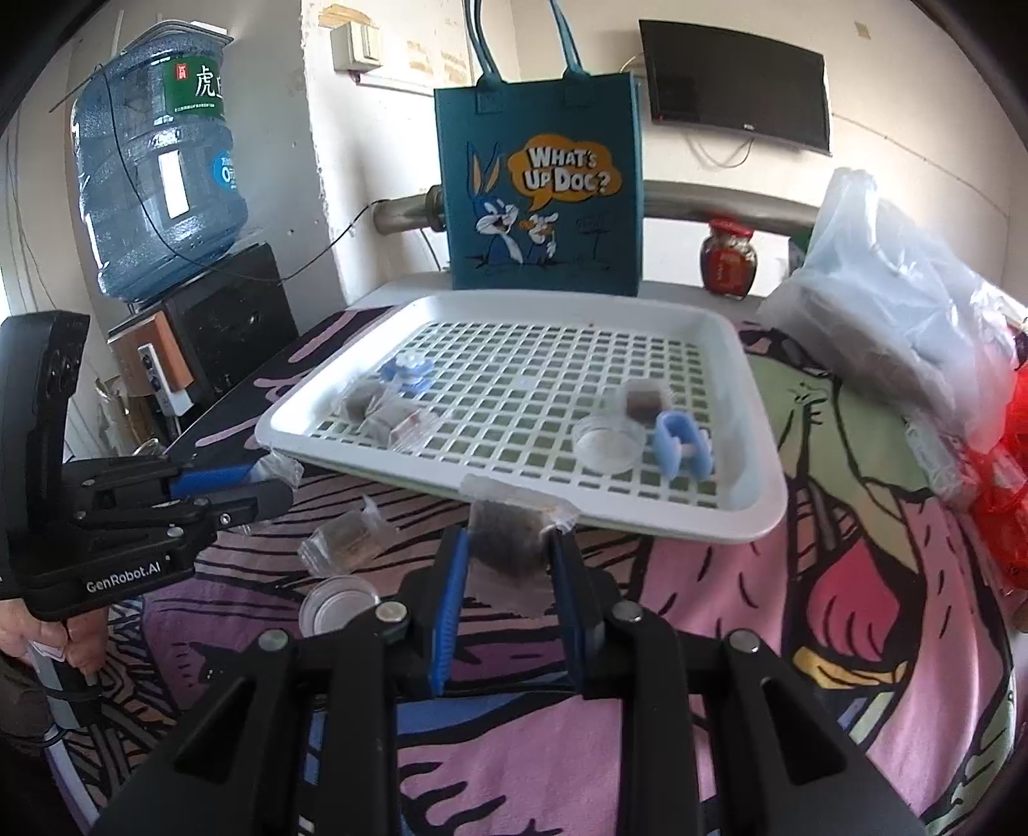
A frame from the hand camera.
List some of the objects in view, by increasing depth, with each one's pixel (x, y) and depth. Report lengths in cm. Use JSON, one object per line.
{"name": "round clear plastic container", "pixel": [334, 602], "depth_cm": 16.2}
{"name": "round clear plastic container", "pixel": [603, 444], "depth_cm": 21.9}
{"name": "white plastic basket tray", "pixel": [515, 372], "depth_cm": 29.6}
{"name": "red glass jar", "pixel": [728, 256], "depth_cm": 41.7}
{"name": "teal tote bag", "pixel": [542, 180], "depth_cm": 41.7}

